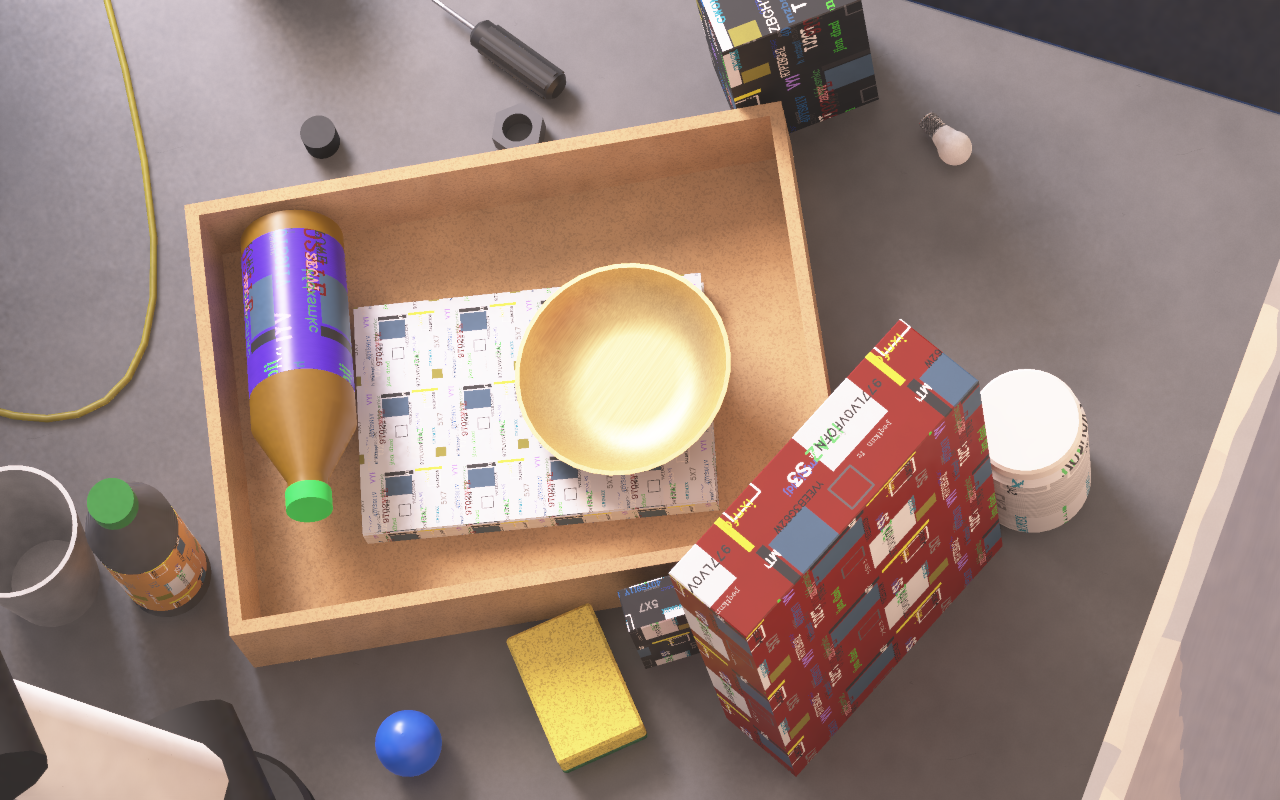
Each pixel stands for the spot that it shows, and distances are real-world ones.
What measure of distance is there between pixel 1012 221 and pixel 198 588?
0.588 meters

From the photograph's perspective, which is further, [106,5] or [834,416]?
[106,5]

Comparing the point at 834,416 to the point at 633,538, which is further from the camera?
the point at 633,538

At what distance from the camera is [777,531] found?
2.428 meters

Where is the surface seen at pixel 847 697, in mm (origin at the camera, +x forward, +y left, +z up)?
(2681, -131, -187)

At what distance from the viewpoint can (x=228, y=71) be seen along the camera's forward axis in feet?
9.591

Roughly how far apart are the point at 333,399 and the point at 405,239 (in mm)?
174

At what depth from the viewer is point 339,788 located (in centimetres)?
274.5

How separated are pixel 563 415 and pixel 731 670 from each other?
29.6 cm

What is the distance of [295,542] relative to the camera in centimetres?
280.1

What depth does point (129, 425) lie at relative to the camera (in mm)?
2846

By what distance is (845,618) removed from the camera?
8.373ft

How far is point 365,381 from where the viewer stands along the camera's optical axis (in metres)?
2.812

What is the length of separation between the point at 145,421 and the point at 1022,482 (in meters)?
0.603

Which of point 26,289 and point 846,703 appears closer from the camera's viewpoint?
point 846,703

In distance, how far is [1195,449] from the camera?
274.9 cm

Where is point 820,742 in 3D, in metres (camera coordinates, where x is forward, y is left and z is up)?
(2.701, -0.115, -0.217)
